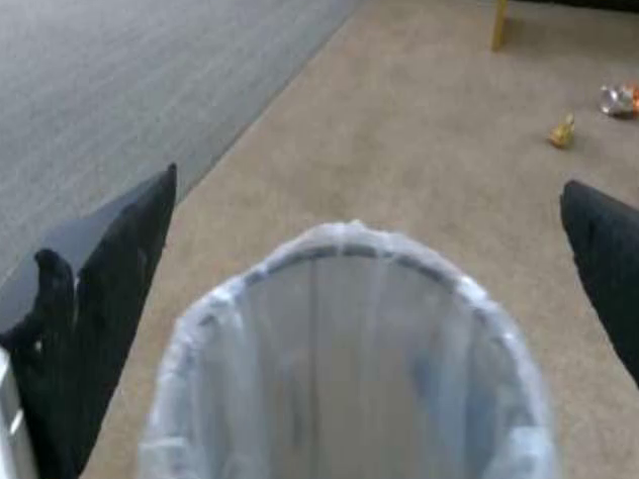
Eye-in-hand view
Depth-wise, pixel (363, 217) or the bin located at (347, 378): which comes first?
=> Should be the bin located at (347, 378).
